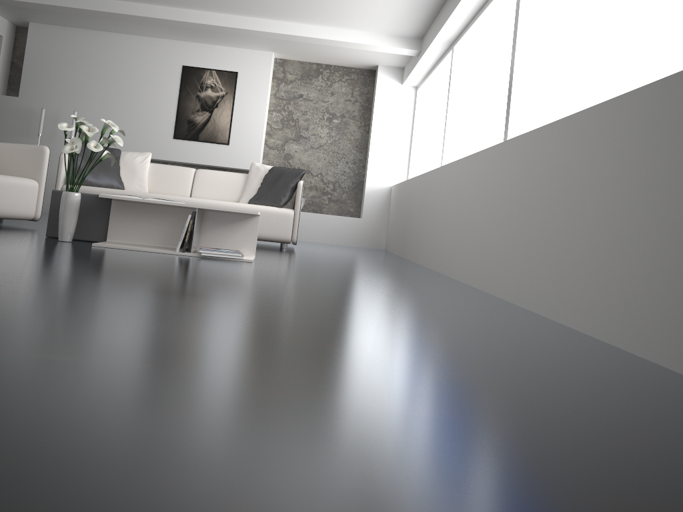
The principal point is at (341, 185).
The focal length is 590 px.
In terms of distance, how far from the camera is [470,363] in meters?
1.45

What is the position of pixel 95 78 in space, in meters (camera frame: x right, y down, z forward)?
(-3.29, -1.43, 7.84)

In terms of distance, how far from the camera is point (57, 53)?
783cm

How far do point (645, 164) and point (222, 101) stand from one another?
6.63 meters

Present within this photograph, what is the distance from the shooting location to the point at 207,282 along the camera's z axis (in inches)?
96.2

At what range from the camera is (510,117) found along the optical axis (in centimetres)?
396

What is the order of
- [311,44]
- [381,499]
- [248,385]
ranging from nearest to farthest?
[381,499] < [248,385] < [311,44]

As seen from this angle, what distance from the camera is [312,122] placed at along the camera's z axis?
824 cm

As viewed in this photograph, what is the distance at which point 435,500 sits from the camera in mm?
685

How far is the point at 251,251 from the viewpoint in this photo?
392 centimetres

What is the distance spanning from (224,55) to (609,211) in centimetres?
665

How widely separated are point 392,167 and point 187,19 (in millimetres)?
3234

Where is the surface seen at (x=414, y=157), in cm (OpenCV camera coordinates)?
(99, -38, 795)

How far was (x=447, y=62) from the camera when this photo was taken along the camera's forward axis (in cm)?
653

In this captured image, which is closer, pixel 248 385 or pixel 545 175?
pixel 248 385

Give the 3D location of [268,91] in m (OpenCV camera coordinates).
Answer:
(-0.99, -1.28, 7.95)

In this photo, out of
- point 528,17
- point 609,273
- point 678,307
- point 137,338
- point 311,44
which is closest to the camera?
point 137,338

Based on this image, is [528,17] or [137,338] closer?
[137,338]

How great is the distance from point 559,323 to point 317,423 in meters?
1.74

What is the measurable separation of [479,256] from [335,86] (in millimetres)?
5130

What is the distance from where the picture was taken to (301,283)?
281cm

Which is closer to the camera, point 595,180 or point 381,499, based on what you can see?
point 381,499

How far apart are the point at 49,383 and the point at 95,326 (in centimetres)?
47
